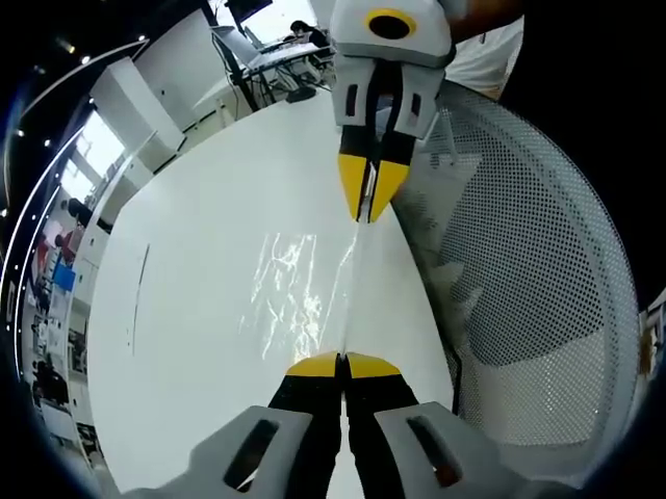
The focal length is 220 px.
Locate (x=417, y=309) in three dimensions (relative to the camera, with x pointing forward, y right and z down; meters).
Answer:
(0.222, 0.084, 0.063)

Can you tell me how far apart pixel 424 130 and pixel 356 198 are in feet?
0.241

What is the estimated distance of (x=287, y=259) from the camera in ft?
0.962

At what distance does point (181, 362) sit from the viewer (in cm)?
25.3

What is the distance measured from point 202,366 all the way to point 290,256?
21.7cm

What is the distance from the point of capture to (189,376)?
239 millimetres

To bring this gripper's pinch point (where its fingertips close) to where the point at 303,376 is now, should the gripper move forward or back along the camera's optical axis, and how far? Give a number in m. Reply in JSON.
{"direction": "back", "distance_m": 0.043}

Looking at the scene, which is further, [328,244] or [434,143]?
[328,244]

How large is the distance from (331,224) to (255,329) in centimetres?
17.4

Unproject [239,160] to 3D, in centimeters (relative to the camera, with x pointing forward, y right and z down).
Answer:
(46.8, -24.4, -22.0)

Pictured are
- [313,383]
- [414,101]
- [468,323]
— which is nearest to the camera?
[313,383]

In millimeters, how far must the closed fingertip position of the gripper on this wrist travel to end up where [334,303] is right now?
125

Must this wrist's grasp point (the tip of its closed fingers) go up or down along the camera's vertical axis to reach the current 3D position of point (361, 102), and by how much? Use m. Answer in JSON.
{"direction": "up", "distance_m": 0.158}

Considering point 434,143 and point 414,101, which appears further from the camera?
point 434,143

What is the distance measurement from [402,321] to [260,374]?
179 millimetres

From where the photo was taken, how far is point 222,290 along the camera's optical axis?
29.7cm

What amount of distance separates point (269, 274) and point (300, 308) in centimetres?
6.9

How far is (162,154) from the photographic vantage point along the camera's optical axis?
2.669m

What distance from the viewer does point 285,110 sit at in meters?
0.558

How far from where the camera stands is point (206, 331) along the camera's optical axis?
0.270 meters

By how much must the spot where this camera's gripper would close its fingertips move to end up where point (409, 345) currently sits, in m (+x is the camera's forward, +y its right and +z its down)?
(0.082, 0.075, 0.048)

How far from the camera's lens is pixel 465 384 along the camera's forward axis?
7.13 inches

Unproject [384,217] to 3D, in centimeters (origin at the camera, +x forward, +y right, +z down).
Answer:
(28.6, 5.9, -4.4)

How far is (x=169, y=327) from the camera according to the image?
0.952ft

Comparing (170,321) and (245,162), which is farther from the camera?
(245,162)

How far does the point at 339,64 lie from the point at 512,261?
224mm

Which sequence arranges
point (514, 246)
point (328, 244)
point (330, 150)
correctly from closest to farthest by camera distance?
point (514, 246)
point (328, 244)
point (330, 150)
